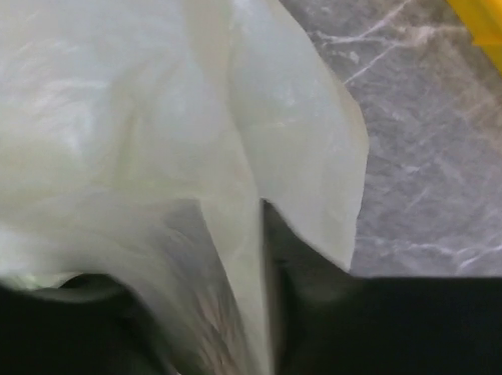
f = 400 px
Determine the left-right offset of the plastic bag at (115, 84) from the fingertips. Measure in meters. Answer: It's 0.069 meters left.
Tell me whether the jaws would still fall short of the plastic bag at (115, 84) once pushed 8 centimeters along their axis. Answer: Yep
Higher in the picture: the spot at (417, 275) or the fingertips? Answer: In the picture, the fingertips appear higher than the spot at (417, 275).
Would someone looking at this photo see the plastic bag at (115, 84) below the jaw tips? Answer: Nope.
